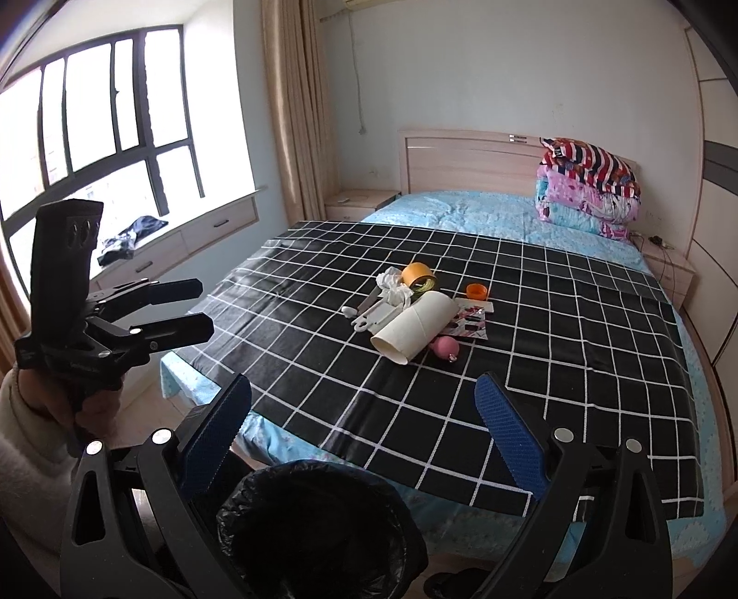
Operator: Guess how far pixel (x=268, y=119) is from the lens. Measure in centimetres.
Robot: Roughly 153.3 cm
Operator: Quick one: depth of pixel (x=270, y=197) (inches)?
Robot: Roughly 70.2 in
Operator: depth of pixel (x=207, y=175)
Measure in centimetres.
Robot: Roughly 184.7 cm
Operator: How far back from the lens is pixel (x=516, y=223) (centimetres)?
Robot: Roughly 129.0 cm
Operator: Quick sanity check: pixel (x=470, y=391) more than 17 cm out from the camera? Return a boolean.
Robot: True
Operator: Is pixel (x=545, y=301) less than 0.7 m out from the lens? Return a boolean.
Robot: True
